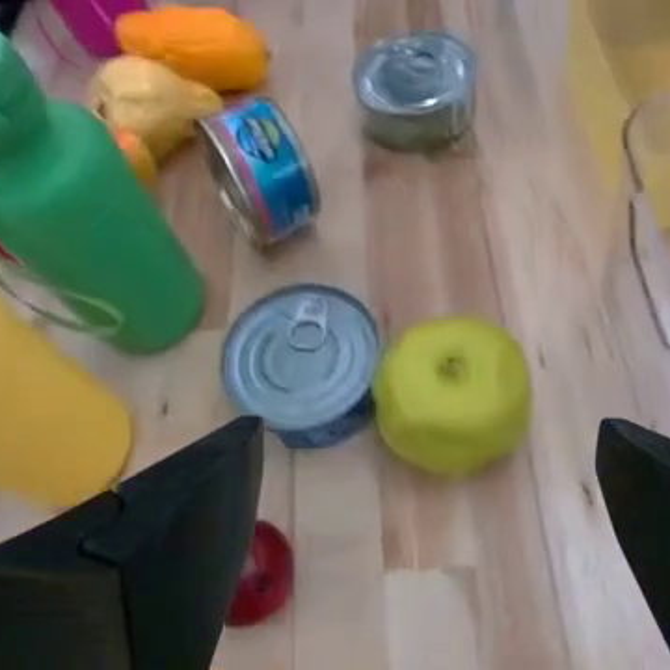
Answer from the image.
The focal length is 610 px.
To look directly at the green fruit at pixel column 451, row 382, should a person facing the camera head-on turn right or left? left
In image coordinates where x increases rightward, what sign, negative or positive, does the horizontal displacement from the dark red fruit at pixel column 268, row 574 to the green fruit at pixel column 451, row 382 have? positive
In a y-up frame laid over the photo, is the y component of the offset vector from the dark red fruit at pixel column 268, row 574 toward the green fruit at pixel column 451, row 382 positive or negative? positive
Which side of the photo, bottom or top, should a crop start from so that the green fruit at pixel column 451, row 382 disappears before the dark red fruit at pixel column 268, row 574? top
